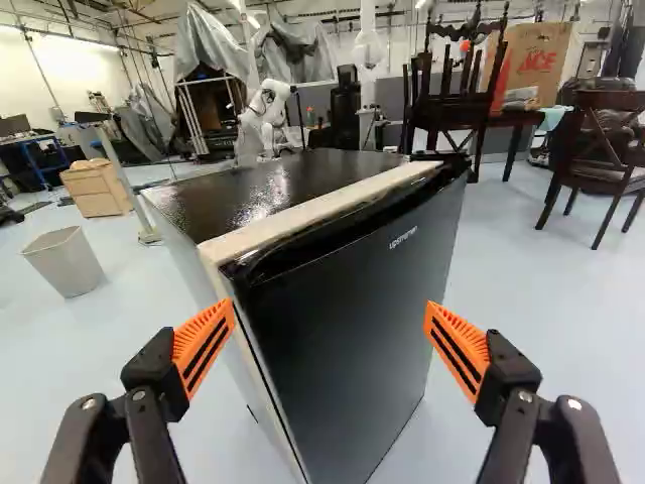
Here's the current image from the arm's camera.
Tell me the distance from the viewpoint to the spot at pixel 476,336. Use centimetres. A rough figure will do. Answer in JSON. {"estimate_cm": 14}
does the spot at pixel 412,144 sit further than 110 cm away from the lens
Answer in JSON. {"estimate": true}
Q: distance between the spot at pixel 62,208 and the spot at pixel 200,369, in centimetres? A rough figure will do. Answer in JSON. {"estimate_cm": 504}
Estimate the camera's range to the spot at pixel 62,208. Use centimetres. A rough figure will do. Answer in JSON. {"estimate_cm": 335}
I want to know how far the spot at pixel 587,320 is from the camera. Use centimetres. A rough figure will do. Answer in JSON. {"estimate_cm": 107}
